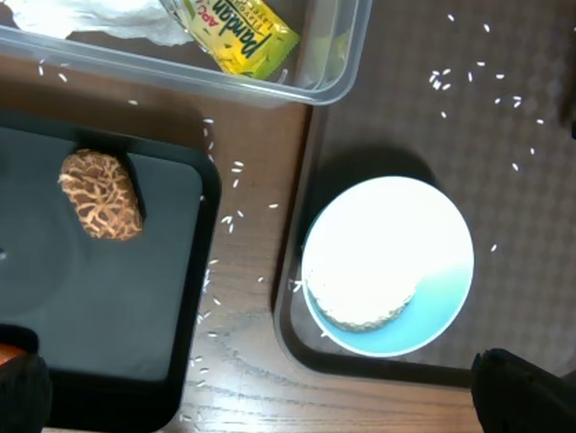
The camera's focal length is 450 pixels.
The real width of the bowl seen at (389, 229) is roughly 4.5 inches.
The photo places the bowl seen at (389, 229) at a depth of 12.7 inches.
